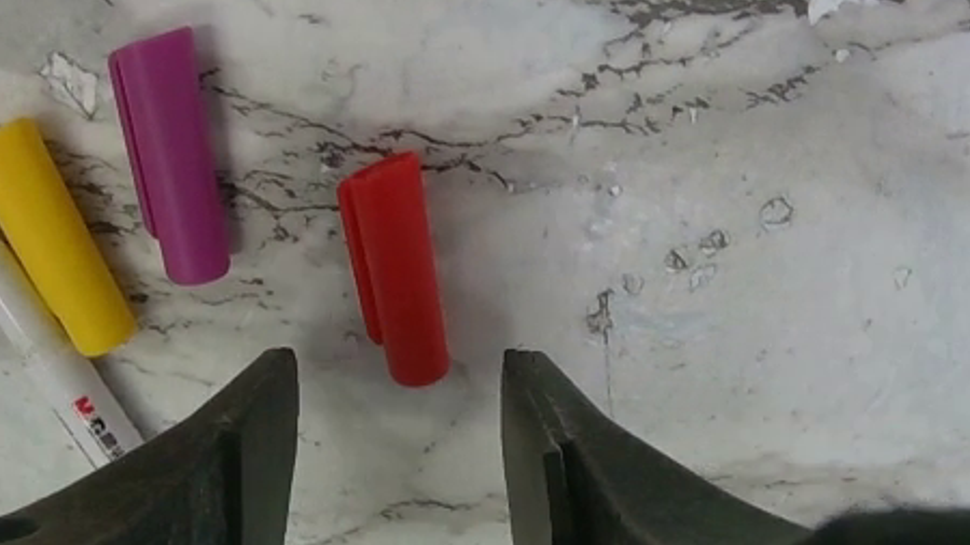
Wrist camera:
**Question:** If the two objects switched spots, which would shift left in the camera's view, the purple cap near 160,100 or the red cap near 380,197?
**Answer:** the red cap

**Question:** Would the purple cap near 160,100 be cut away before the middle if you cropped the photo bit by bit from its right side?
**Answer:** no

